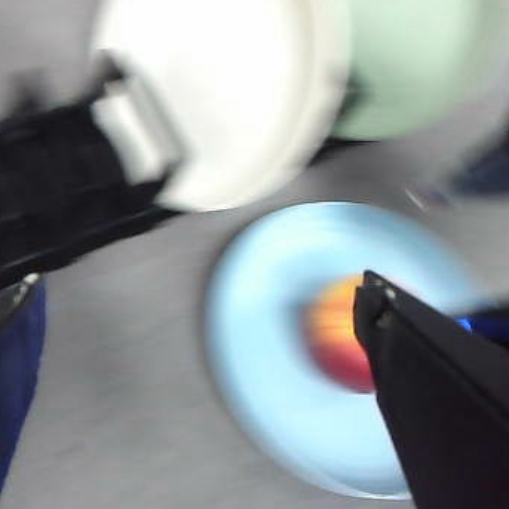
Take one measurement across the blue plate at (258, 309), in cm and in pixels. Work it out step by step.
Physical size ≈ 19.9 cm
Opposite edges: (278, 463), (381, 210)
Size in the image = √((381 − 278)² + (463 − 210)²) = 273 px
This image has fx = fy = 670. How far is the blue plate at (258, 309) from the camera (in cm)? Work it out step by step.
Depth = focal length × physical size / size in the image = 670 × 19.9 / 273 = 48.8 cm
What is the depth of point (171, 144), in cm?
47.9
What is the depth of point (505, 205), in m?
0.571
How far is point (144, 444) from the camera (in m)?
0.405
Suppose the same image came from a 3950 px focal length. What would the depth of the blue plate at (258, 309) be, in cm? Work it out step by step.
Depth = focal length × physical size / size in the image = 3950 × 19.9 / 273 = 287.9 cm
